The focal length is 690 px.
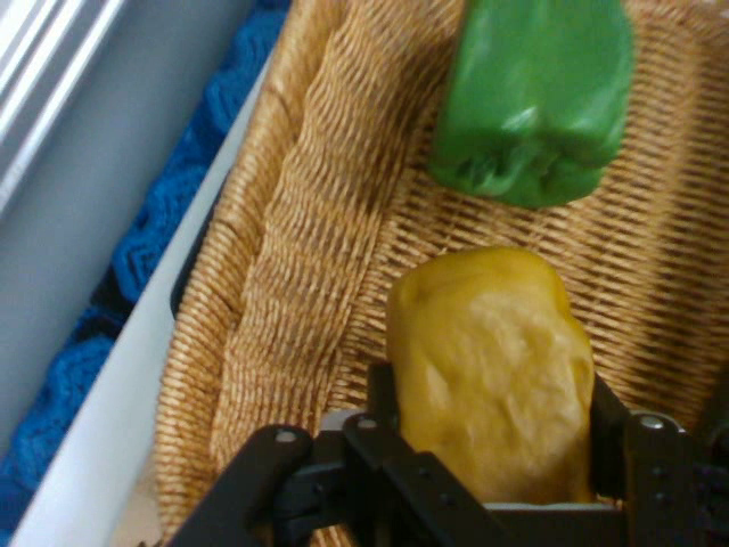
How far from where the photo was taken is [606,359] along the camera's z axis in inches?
10.49

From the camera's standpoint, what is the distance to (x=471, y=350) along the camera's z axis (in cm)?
15.4

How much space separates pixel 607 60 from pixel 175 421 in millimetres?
180

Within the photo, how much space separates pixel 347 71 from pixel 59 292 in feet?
1.177

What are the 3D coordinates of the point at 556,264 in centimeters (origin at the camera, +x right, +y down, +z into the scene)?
(7.6, -0.3, 27.6)

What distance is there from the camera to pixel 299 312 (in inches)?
10.32

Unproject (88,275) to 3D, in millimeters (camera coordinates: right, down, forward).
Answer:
(-220, 2, 553)

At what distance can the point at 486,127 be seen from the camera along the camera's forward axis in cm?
23.0

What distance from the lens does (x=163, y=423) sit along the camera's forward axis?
203mm

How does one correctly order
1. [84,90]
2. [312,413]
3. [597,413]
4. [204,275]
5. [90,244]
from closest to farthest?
[597,413]
[204,275]
[312,413]
[84,90]
[90,244]

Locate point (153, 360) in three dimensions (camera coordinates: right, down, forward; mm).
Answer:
(-91, 38, 298)

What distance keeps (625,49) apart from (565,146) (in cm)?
3.7

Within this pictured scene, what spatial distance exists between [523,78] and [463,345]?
0.114 metres

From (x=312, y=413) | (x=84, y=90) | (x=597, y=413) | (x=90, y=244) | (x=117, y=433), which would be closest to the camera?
(x=597, y=413)

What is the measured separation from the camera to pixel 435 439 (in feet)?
0.493

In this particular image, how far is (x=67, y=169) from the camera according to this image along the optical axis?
491 mm

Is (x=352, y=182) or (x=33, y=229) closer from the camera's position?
(x=352, y=182)

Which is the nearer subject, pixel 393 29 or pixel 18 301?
pixel 393 29

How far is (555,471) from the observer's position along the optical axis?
14.5 centimetres

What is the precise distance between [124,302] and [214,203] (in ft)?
0.898

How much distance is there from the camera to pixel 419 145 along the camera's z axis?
289 mm

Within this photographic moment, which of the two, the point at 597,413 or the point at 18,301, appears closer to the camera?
the point at 597,413

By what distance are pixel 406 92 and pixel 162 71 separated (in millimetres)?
330
